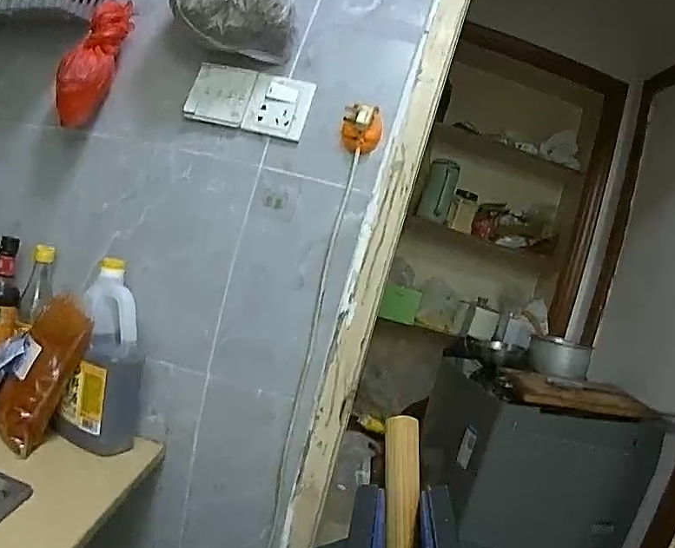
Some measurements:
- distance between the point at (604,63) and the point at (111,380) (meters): 2.109
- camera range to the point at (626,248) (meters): 1.700
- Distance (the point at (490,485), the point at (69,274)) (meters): 0.943
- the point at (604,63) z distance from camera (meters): 1.890
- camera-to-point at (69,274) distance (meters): 0.731
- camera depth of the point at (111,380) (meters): 0.638
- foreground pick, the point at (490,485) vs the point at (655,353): point at (490,485)
